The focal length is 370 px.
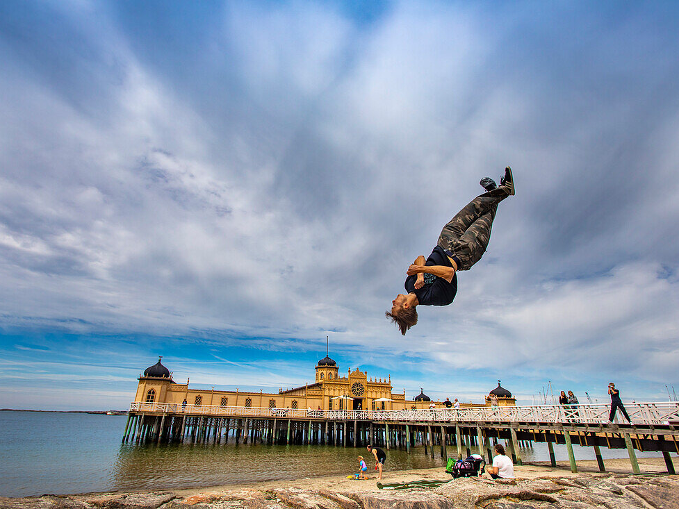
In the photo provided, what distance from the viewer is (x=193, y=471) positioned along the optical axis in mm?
16690

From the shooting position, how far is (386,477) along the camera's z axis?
47.7 feet

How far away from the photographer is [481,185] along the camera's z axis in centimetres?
459

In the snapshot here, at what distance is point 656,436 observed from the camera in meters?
12.2

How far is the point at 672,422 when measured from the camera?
1081cm

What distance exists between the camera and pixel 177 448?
25.4 meters

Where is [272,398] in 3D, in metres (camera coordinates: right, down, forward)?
(-6.42, 13.87, 34.48)

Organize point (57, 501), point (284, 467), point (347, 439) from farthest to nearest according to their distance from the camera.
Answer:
point (347, 439) → point (284, 467) → point (57, 501)

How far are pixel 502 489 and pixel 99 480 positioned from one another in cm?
1623

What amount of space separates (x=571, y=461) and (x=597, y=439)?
1340mm

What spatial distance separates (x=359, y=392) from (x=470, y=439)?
1136 cm

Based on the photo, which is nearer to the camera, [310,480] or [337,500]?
[337,500]

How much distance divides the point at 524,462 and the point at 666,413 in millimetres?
10276

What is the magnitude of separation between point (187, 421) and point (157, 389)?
8.07 m

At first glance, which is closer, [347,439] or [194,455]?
[194,455]

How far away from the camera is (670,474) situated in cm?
1061

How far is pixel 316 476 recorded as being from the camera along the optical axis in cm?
1562

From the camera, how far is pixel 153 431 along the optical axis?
30.7m

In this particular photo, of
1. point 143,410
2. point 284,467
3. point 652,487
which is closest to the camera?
point 652,487

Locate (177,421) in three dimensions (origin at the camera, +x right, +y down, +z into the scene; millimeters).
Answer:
(-13956, 14532, 30670)

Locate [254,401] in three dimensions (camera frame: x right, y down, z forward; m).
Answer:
(-7.96, 13.88, 33.62)

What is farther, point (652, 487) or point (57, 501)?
point (652, 487)

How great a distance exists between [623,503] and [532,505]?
1969 mm
